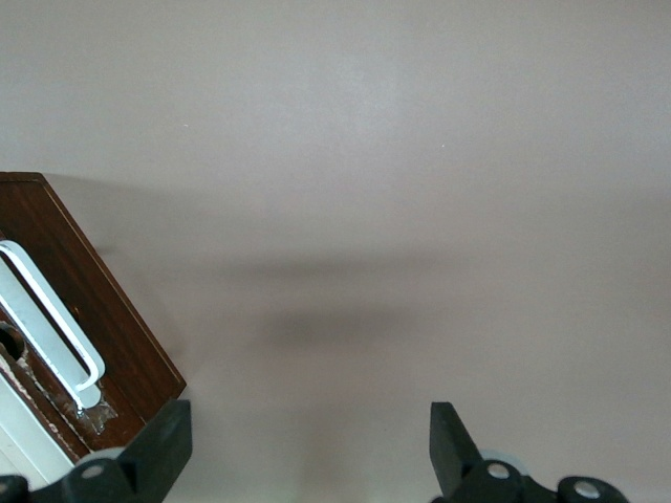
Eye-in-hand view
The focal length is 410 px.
Measured against the claw, the handle at (47,319) lies left.
The axial distance from the jaws to the handle at (47,319) is 254 mm.
